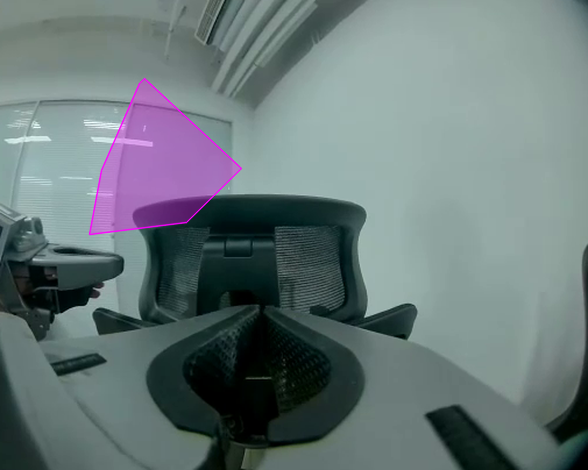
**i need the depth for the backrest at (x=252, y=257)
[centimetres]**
12.9 centimeters

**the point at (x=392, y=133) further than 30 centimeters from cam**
yes

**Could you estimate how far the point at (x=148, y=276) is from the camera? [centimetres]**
19.7 centimeters

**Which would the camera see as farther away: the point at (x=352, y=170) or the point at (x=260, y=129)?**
the point at (x=260, y=129)

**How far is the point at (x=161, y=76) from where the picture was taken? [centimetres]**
106.6 centimeters

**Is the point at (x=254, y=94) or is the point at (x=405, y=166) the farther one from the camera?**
the point at (x=254, y=94)

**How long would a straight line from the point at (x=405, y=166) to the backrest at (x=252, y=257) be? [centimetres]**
88.6 centimeters

